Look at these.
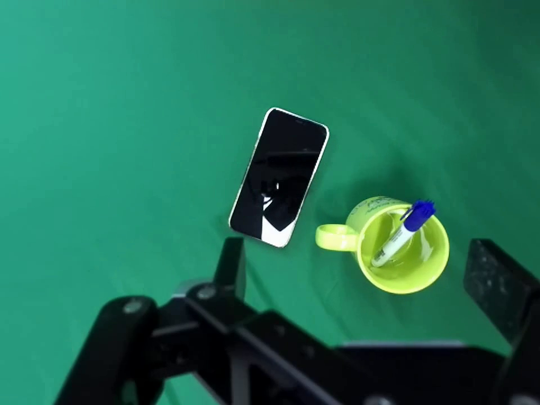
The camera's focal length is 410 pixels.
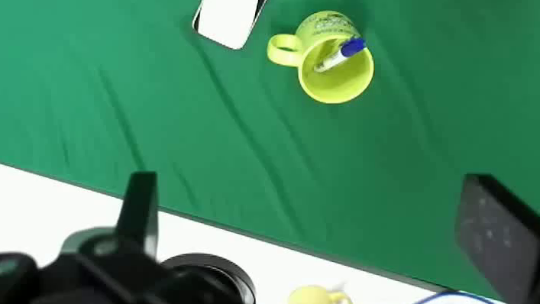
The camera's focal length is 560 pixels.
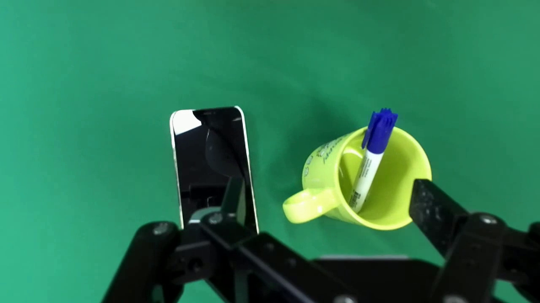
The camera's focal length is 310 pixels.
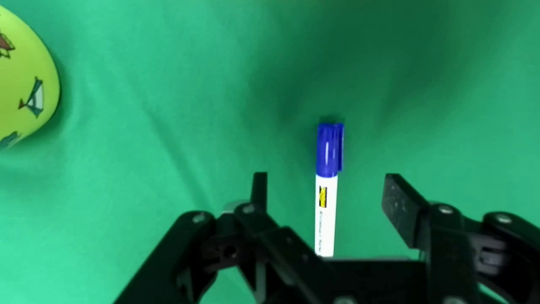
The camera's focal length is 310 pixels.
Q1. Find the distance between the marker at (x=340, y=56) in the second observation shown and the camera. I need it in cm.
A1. About 66.4 centimeters.

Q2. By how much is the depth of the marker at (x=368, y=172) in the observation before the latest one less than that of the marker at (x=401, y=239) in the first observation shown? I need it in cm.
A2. 12.8 centimeters.

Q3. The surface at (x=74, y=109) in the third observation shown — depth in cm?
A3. About 30.0 centimeters.

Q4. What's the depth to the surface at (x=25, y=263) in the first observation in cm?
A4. About 49.8 centimeters.

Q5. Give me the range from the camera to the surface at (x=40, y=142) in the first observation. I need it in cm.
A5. About 48.1 centimeters.

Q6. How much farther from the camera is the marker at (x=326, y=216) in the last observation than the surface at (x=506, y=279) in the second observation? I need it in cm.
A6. 9.6 centimeters.

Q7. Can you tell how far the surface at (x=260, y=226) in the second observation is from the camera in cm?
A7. About 90.5 centimeters.

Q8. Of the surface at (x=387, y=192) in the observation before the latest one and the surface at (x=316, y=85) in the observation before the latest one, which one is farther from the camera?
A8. The surface at (x=316, y=85) in the observation before the latest one.

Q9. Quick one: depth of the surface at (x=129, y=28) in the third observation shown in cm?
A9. About 31.9 centimeters.

